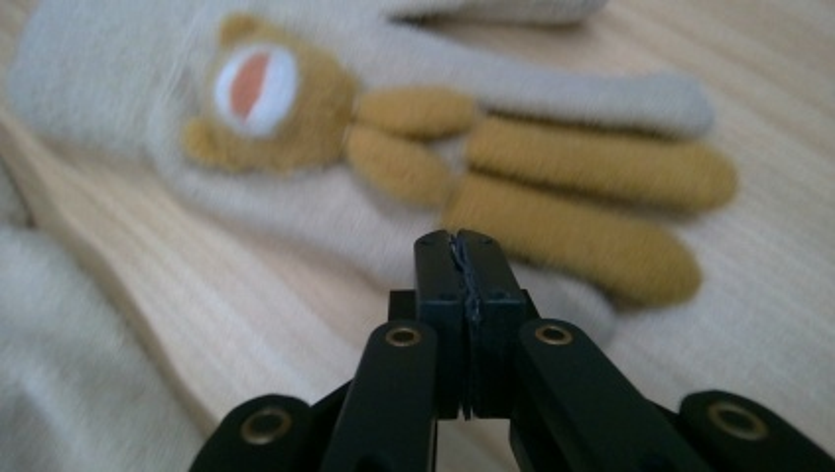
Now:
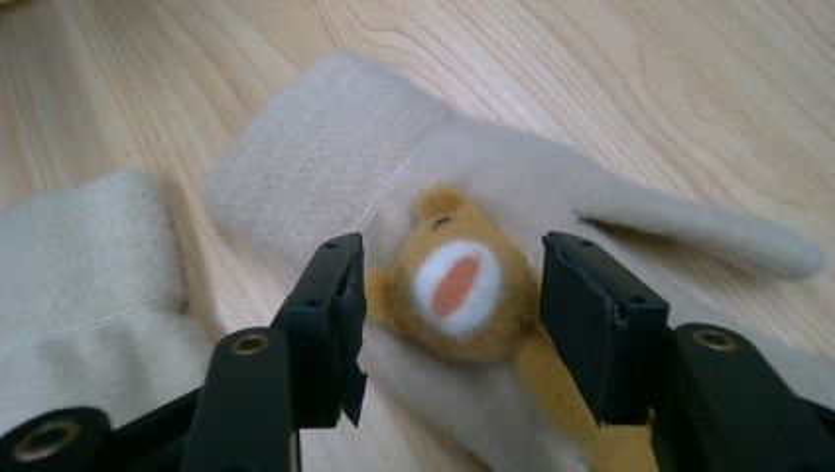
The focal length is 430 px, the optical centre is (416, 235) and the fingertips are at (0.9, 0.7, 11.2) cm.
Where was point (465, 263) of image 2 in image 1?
[254, 59]
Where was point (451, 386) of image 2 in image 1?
[295, 199]
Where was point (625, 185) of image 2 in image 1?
out of view
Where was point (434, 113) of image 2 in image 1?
out of view
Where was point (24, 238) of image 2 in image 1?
out of view
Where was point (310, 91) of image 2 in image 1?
out of view
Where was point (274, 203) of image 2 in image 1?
[78, 86]
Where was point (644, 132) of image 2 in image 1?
out of view
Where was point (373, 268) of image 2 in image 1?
[193, 117]
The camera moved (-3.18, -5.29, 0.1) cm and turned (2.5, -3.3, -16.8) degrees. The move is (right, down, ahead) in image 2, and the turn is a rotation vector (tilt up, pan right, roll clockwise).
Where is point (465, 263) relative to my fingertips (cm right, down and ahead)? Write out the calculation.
In image 1: (254, 59)
Lens distortion: small
With the camera's turn undone = (254, 59) rotated by (-2.5, 3.3, 16.8) degrees = (337, 49)
Shift in y = 49 - 263 = -214 px
Pixels from centre = 49 - 235 = -186 px
Depth = (focal length * move down - pixels from centre * move ahead) / shift = (430 * (-5.29) - (-186) * 0.1) / (-214) = (-2274.7 - (-18.6)) / (-214) = -2256.1 / (-214) = 10.5 cm
Right of the camera = (x - centre x) * depth / focal length = (465 - 416) * 10.5 / 430 = 1.2 cm
Down from the camera = (y - centre y) * depth / focal length = (263 - 235) * 10.5 / 430 = 0.7 cm
Offset = (right, down, depth) - fingertips = (1.2, 0.7, 10.5) - (0.9, 0.7, 11.2) = (0.3, 0.0, -0.7) cm
Between the fingers? yes
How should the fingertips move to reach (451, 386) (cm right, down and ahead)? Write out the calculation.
In image 1: (295, 199)
Lens distortion: small
With the camera's turn undone = (295, 199) rotated by (-2.5, 3.3, 16.8) degrees = (334, 189)
Shift in y = 189 - 386 = -197 px
Pixels from centre = 189 - 235 = -46 px
Depth = (focal length * move down - pixels from centre * move ahead) / shift = (430 * (-5.29) - (-46) * 0.1) / (-197) = (-2274.7 - (-4.6)) / (-197) = -2270.1 / (-197) = 11.5 cm
Right of the camera = (x - centre x) * depth / focal length = (451 - 416) * 11.5 / 430 = 0.9 cm
Down from the camera = (y - centre y) * depth / focal length = (386 - 235) * 11.5 / 430 = 4.0 cm
Offset = (right, down, depth) - fingertips = (0.9, 4.0, 11.5) - (0.9, 0.7, 11.2) = (0.0, 3.3, 0.3) cm
Between the fingers? no
